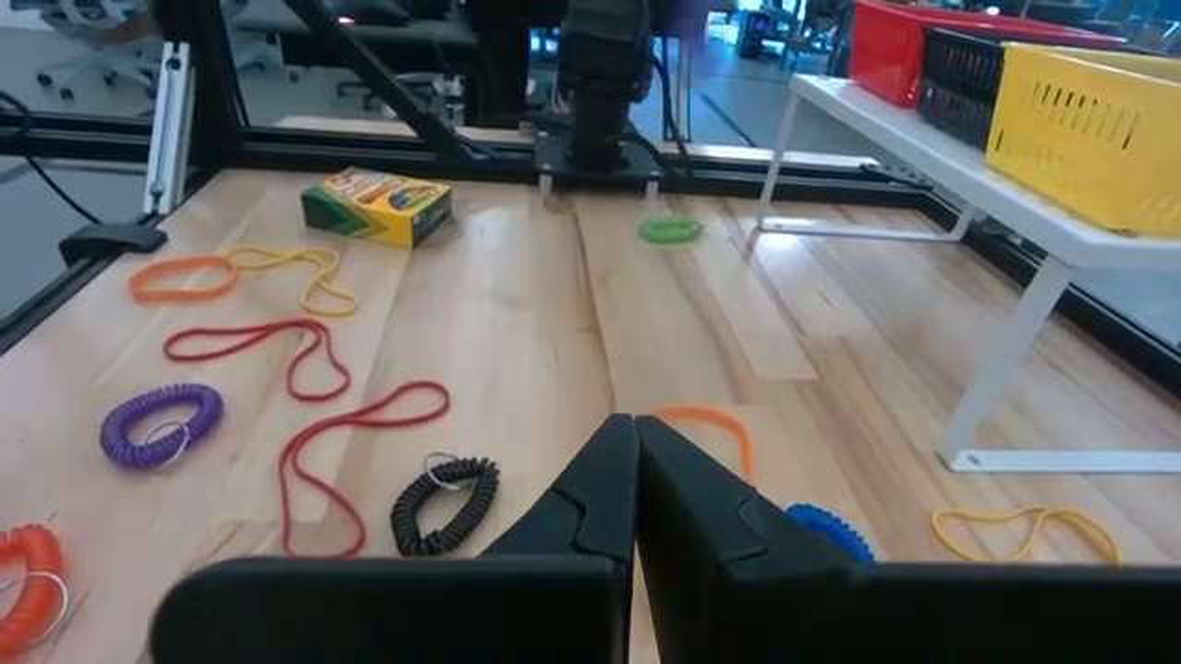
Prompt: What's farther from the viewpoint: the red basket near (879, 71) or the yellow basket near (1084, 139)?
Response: red basket

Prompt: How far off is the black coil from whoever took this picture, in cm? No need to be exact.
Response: 28

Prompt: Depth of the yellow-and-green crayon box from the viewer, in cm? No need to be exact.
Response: 46

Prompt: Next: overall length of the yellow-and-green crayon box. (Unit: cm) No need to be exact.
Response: 11

